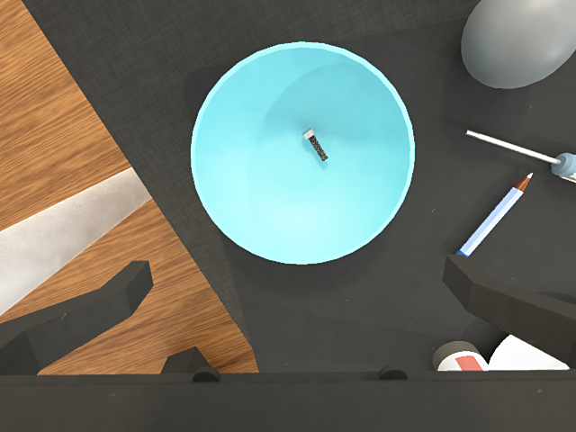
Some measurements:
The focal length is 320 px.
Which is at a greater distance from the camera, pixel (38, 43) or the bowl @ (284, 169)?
Pixel (38, 43)
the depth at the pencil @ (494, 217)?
0.284 meters
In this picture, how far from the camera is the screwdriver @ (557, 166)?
0.264 meters
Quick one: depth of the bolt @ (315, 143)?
0.260 meters
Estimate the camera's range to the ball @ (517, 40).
0.187 meters
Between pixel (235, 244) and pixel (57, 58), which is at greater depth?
Pixel (57, 58)
